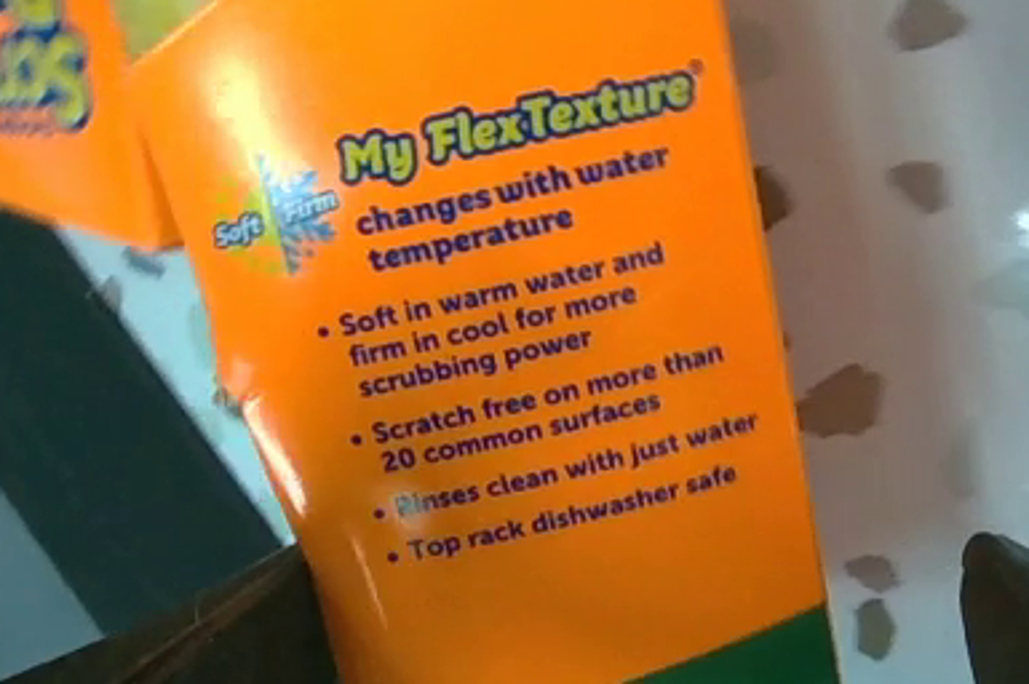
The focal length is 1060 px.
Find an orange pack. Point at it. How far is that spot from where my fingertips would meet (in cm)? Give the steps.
Where the fingertips would meet: pixel (655, 560), depth ≈ 14.9 cm
Orange pack: pixel (450, 156), depth ≈ 11.4 cm
Ahead = object depth - fingertip depth = 11.4 - 14.9 = -3.5 cm
Right of the fingertips ≈ -2.2 cm
Down from the fingertips ≈ -4.8 cm
Total distance = sqrt(ahead^2 + right^2 + down^2) = sqrt((-3.5)^2 + (-2.2)^2 + (-4.8)^2) = 6.3 cm
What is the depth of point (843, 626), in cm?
20.5
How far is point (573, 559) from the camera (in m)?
0.13
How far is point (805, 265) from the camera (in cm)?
18.2
